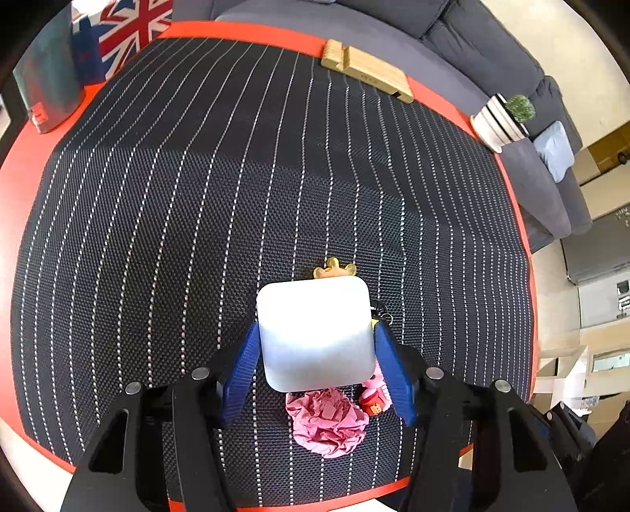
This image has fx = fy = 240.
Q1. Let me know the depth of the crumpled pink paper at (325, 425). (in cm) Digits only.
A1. 10.0

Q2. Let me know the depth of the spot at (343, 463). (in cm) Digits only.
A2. 12.0

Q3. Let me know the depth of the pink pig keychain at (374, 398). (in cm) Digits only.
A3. 12.8

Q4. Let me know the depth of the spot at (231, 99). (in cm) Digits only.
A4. 15.8

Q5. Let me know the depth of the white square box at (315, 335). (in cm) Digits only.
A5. 11.1

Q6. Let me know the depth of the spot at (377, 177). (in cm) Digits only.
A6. 18.3

